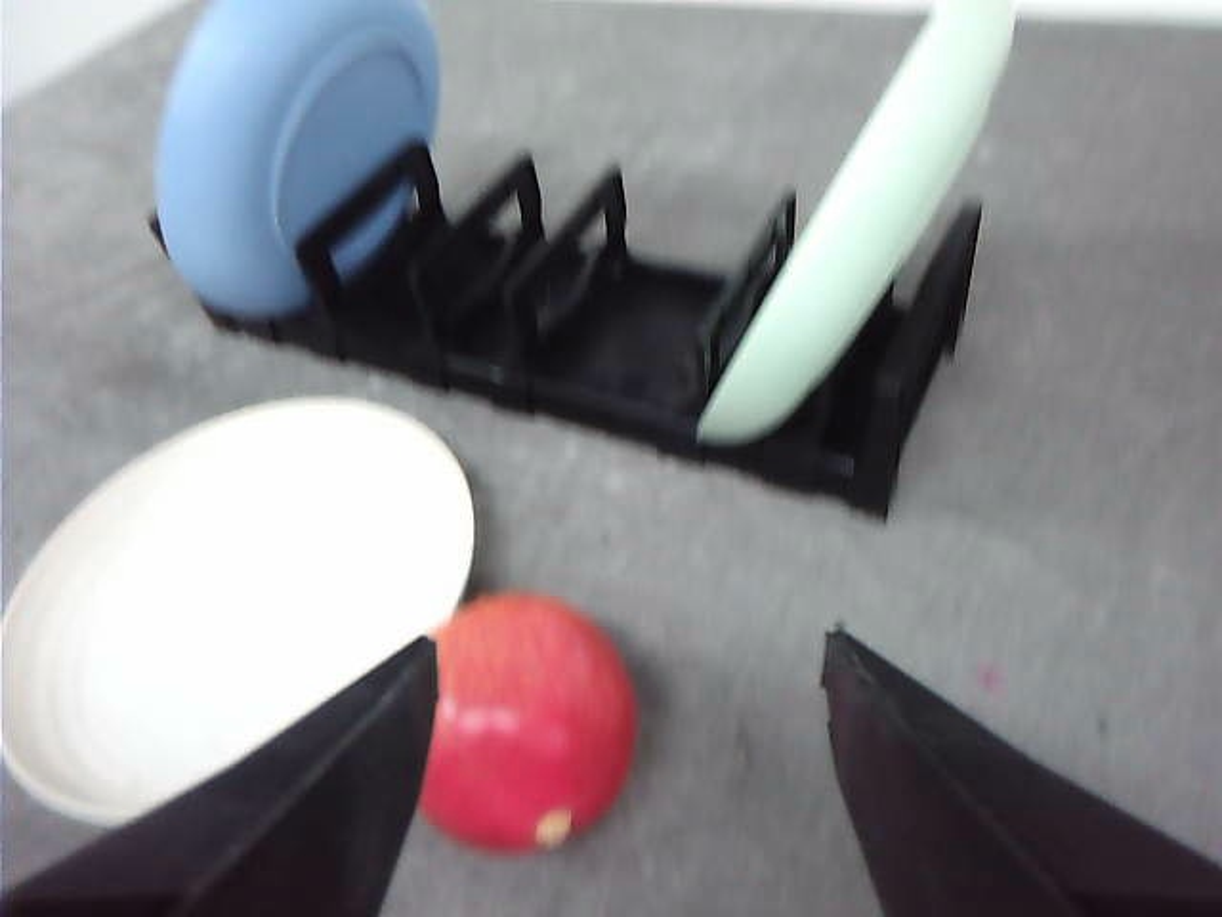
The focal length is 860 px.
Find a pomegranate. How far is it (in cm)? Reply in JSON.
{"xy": [524, 721], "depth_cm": 25.2}
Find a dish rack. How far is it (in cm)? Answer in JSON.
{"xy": [629, 335], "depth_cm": 44.7}
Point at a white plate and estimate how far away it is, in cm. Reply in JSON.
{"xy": [231, 574], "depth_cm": 39.1}
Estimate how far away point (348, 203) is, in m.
0.444
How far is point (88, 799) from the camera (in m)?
0.313
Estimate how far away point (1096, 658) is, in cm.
30.6
